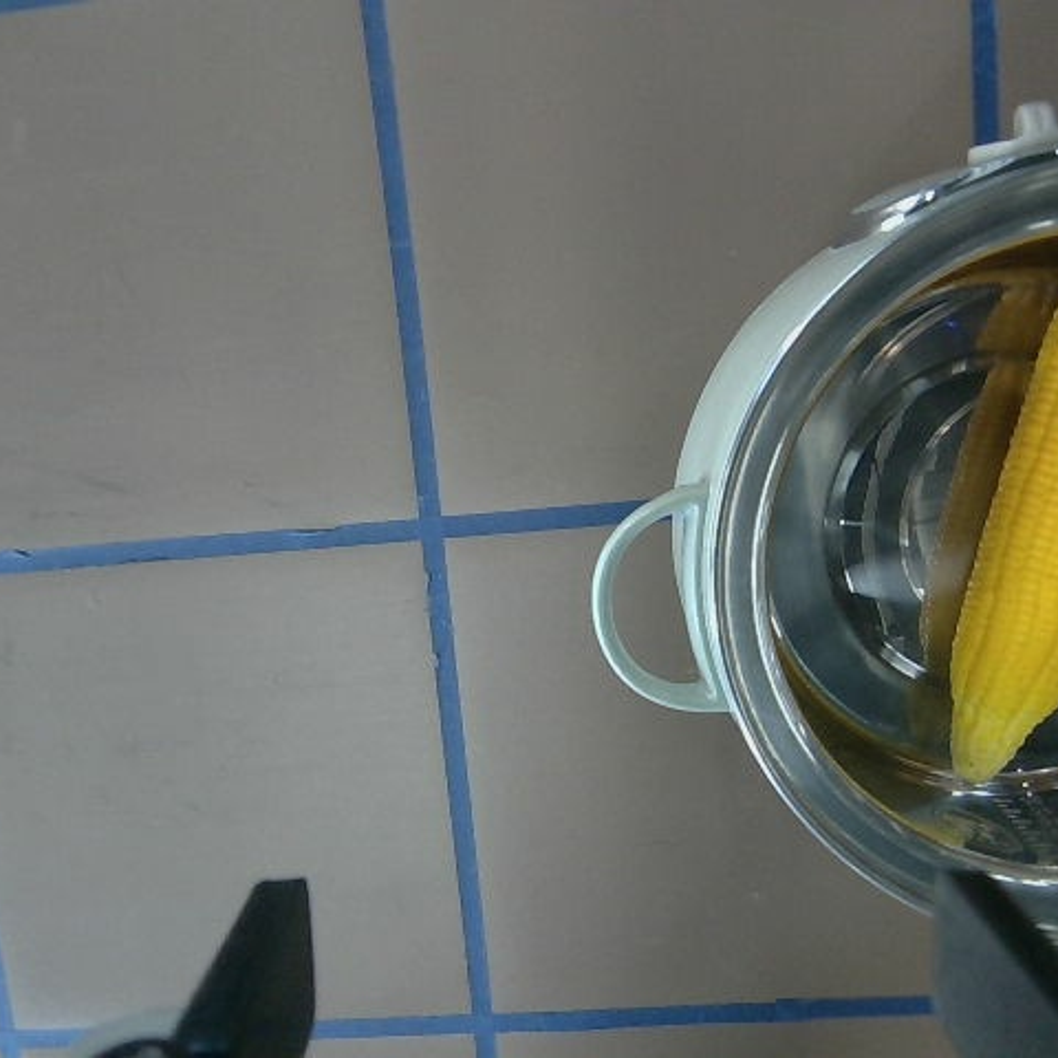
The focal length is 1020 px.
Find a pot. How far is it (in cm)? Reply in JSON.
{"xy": [889, 406], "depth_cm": 38.3}
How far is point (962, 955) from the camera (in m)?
0.14
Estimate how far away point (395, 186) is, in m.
0.43
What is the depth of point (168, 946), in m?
0.49
